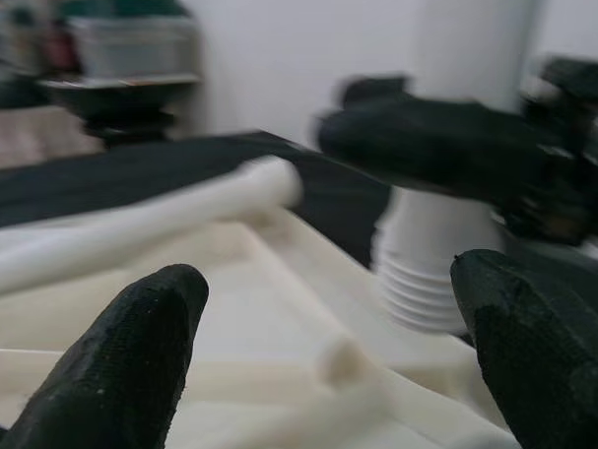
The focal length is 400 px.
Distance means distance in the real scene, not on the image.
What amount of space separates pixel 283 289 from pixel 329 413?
0.396 feet

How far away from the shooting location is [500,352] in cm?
7.7

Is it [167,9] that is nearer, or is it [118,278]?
[118,278]

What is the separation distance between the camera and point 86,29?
2.832 ft

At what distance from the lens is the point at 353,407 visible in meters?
0.203

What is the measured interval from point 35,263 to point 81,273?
0.107 feet

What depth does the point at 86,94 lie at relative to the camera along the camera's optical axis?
0.896 metres

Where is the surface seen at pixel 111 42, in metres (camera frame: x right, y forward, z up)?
(-0.415, 0.890, 0.404)

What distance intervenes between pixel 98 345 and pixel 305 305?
0.739ft

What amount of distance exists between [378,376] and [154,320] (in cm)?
16.2

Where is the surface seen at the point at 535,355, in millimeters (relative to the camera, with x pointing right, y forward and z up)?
(40, 67, -23)

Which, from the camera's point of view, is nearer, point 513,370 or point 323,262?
point 513,370

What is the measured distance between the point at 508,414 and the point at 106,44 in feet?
3.384

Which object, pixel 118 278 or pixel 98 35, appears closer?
pixel 118 278

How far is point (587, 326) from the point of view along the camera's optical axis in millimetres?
62

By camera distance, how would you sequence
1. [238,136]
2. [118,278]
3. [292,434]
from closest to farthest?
1. [292,434]
2. [118,278]
3. [238,136]

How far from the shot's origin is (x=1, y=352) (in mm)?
224

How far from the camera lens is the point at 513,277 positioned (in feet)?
0.249

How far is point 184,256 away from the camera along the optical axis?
0.357 metres

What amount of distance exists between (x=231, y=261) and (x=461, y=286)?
0.916ft

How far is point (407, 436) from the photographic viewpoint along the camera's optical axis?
18.8 centimetres

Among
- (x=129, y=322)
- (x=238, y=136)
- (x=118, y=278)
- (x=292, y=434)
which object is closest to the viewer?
(x=129, y=322)

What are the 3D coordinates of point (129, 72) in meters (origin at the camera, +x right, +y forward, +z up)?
(-0.390, 0.923, 0.350)
